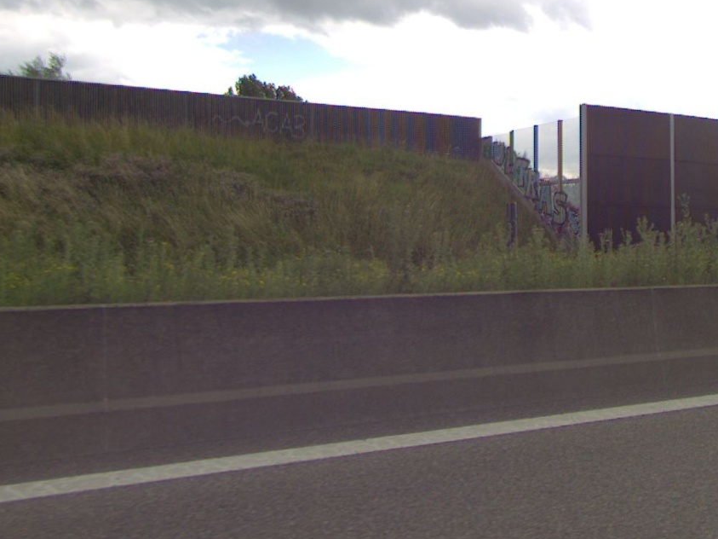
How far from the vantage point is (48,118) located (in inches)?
1354

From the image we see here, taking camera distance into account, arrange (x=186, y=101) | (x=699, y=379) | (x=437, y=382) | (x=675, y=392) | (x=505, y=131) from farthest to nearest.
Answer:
(x=505, y=131) → (x=186, y=101) → (x=699, y=379) → (x=675, y=392) → (x=437, y=382)

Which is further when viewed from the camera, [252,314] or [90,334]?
[252,314]

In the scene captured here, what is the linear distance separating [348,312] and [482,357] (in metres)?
1.27

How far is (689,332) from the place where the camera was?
26.5ft

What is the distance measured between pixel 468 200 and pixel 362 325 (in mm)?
32462

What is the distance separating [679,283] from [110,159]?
27733mm

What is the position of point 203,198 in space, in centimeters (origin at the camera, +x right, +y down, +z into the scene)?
(-582, -262, 3247)

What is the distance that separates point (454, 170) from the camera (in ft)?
132

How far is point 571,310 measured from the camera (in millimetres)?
7455

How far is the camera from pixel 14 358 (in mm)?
5551

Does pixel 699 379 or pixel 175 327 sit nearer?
pixel 175 327

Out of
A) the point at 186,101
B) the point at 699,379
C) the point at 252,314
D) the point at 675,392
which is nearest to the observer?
the point at 252,314

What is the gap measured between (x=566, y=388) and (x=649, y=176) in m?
30.2

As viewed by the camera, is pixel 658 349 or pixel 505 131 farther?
pixel 505 131

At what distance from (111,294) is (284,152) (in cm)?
3184

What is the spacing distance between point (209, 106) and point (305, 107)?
4.55 m

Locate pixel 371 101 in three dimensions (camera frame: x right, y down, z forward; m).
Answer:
(0.71, -8.06, 41.70)

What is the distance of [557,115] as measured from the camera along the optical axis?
3797 cm

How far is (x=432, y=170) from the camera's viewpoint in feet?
131

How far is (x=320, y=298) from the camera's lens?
21.3 feet

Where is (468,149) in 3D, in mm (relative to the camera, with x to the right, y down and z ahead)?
(5920, -6144, 44214)

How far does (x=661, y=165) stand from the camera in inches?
1393
